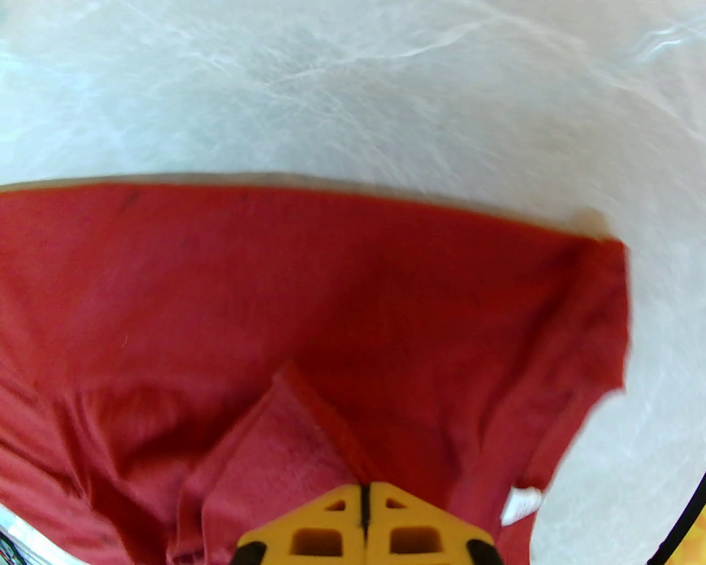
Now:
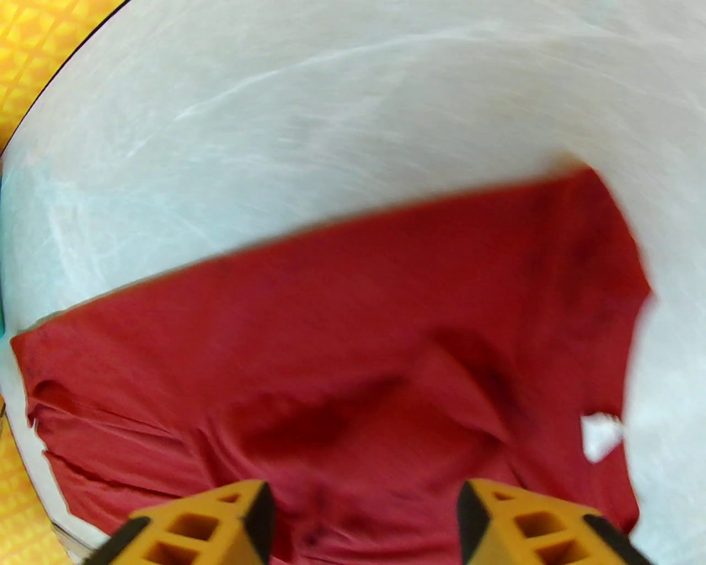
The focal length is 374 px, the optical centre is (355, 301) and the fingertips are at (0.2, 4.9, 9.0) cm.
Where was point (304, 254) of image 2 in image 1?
[245, 213]
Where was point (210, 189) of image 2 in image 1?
[151, 85]
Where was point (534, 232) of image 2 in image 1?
[541, 285]
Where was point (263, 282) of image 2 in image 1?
[177, 234]
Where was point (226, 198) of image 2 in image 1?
[166, 104]
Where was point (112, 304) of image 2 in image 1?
out of view
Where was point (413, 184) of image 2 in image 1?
[421, 172]
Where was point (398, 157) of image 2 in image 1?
[414, 132]
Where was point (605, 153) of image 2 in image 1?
[632, 228]
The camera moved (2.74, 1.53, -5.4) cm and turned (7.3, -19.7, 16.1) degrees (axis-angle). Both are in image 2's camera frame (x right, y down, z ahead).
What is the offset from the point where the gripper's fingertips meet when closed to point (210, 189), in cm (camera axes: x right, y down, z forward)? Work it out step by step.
In image 1: (151, 85)
Lens distortion: too large to triangulate
Depth by eye ≈ 20.7 cm
Right of the camera ≈ -8.9 cm
Down from the camera ≈ -6.8 cm
Offset = (right, down, depth) - fingertips = (-8.9, -6.8, 20.7) - (0.2, 4.9, 9.0) = (-9.1, -11.7, 11.7) cm
Would the fingertips close on that exact spot? no
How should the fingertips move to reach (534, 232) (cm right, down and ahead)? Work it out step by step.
In image 1: (541, 285)
Lens distortion: small
With the camera's turn undone = (541, 285) rotated by (-7.3, 19.7, -16.1) degrees = (730, 248)
Shift in x = 730 - 534 = 196 px
Pixels from centre = 730 - 355 = 375 px
Depth = (focal length × move right - pixels from centre × move ahead) / shift = (374 × 2.74 - 375 × (-5.4)) / 196 = (1024.76 - (-2025)) / 196 = 3049.76 / 196 = 15.6 cm
Right of the camera ≈ 8.3 cm
Down from the camera ≈ -3.2 cm
Offset = (right, down, depth) - fingertips = (8.3, -3.2, 15.6) - (0.2, 4.9, 9.0) = (8.1, -8.1, 6.6) cm
Would the fingertips close on that exact spot? no
